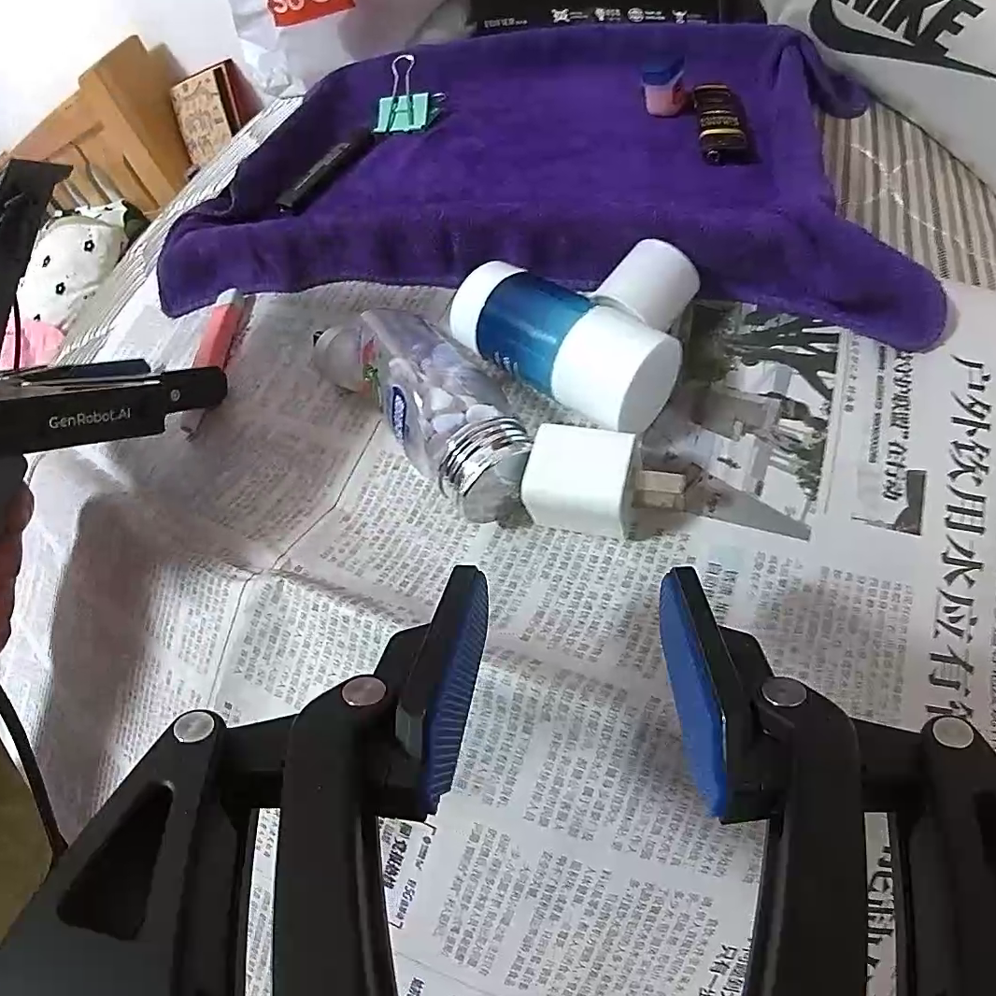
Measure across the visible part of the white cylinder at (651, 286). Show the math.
Actual size ≈ 2.7 cm
Opposite edges: (620, 263), (683, 310)
Size in the image = √((683 - 620)² + (310 - 263)²) = 79 px
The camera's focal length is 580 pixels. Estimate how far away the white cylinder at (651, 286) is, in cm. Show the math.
Depth = focal length · actual size / size in the image = 580 · 2.7 / 79 = 19.8 cm
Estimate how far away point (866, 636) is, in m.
0.140
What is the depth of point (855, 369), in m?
0.185
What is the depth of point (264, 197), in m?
0.303
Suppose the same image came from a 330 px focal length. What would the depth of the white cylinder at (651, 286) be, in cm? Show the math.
Depth = focal length · actual size / size in the image = 330 · 2.7 / 79 = 11.3 cm
